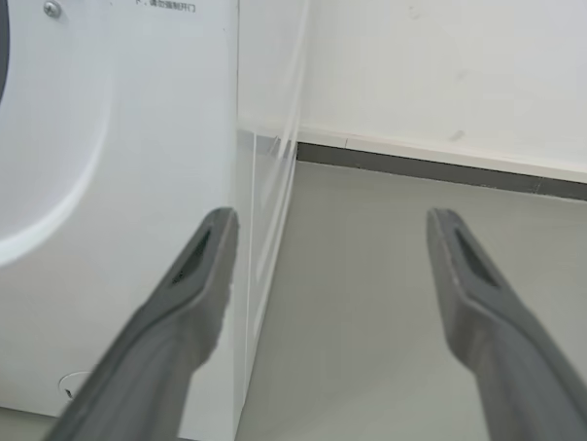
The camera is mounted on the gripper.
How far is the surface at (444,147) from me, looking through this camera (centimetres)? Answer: It's roughly 92.6 cm from the lens.
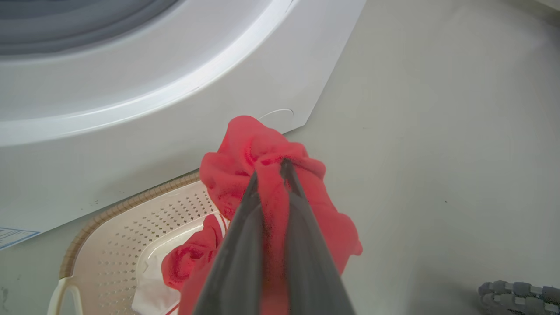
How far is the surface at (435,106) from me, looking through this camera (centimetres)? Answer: It's roughly 62.4 cm from the lens.
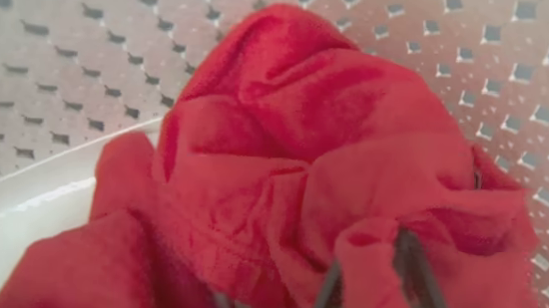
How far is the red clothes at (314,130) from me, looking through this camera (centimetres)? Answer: It's roughly 14.0 cm from the lens.
